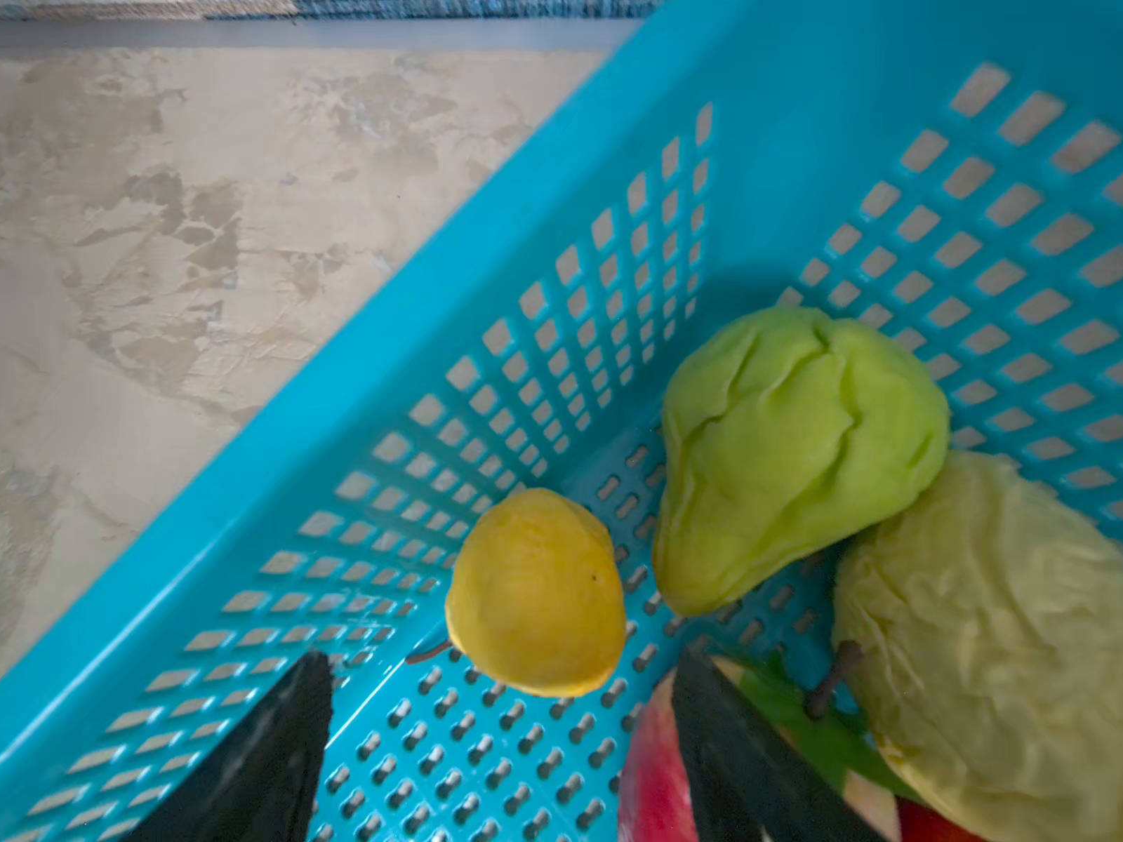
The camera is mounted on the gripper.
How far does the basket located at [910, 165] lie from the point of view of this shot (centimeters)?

Depth: 11.6 cm.

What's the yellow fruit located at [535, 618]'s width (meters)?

0.049 m or so.

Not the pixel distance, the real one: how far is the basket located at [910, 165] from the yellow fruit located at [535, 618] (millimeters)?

~140 mm

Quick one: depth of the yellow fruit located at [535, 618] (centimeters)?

I'd say 12.1 cm.

